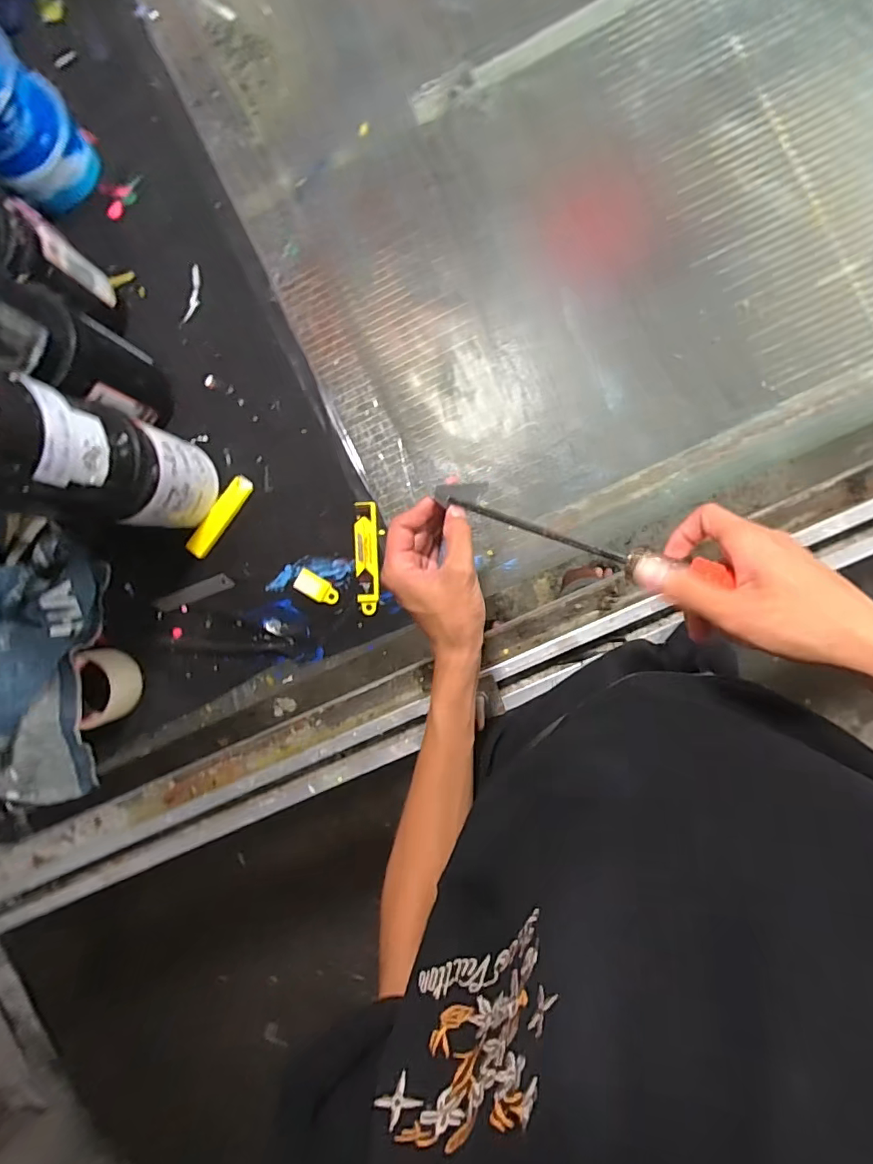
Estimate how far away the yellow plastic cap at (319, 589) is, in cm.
60.9
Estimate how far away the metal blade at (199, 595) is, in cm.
61.8
